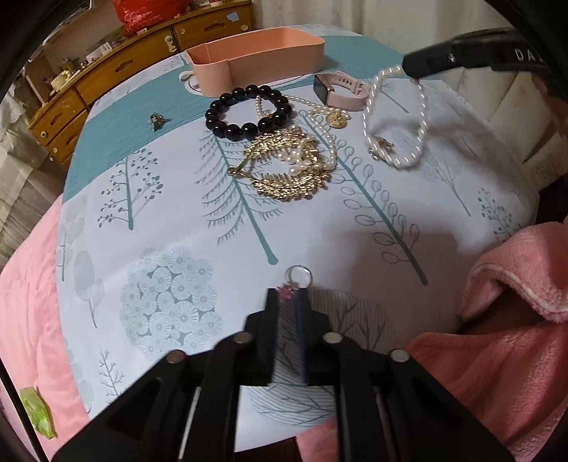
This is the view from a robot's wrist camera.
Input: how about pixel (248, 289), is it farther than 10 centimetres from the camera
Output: yes
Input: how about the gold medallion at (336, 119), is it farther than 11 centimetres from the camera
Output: yes
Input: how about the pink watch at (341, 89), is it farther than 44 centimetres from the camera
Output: no
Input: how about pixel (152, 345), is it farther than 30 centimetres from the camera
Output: no
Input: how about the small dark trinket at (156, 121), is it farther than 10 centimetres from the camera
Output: yes
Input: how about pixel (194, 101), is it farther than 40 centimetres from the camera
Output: no
